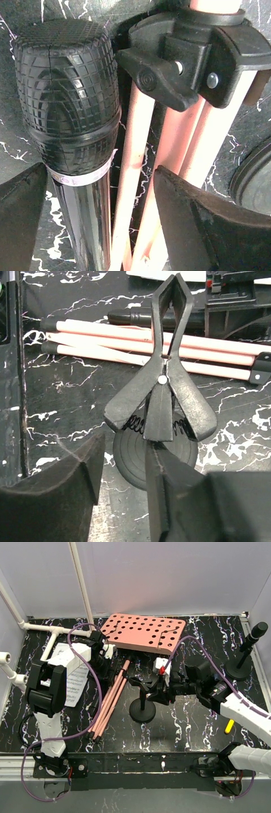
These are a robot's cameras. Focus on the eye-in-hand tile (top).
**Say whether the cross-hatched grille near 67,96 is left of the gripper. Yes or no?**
Yes

